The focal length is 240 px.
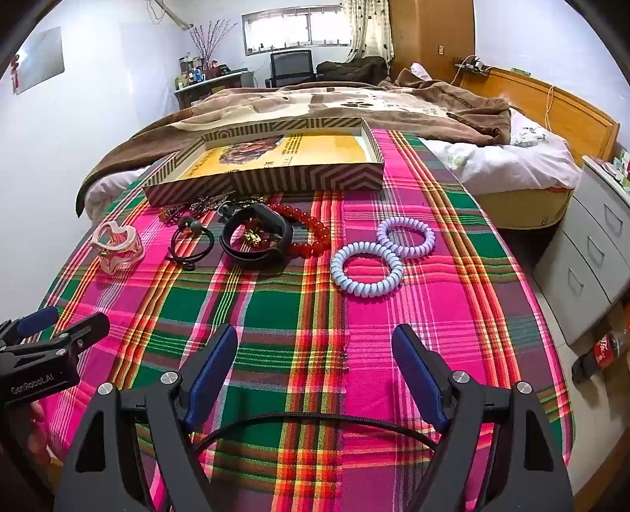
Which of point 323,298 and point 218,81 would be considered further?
point 218,81

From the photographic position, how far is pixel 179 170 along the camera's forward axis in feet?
1.183

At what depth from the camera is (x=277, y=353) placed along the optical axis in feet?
0.465

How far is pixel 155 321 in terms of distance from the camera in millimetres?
160

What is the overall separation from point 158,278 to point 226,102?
42.93 inches

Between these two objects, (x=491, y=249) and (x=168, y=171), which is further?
(x=168, y=171)

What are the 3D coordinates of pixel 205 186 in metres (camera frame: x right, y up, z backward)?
(-0.134, 0.087, -0.272)

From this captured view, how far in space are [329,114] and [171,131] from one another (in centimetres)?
55.6

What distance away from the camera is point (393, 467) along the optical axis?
8.6 centimetres

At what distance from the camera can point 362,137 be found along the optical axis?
1.328 feet

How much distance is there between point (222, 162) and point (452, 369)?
410mm

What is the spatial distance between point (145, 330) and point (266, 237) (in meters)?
0.134

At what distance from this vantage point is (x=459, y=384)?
0.064 metres

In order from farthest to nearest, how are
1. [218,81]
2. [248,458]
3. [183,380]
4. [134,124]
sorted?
[218,81]
[134,124]
[248,458]
[183,380]

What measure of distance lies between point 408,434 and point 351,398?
4.0cm

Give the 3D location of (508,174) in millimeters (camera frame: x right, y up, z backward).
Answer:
(560, 241, -513)

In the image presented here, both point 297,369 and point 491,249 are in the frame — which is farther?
point 491,249

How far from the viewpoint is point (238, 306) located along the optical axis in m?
0.169

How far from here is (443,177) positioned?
0.965ft

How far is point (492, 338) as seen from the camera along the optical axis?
13.2cm

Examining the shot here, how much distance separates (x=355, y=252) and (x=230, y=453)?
0.553 ft

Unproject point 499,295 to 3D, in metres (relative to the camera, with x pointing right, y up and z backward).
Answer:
(0.151, -0.030, -0.156)

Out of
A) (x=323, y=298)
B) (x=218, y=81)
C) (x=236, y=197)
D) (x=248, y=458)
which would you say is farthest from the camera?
(x=218, y=81)
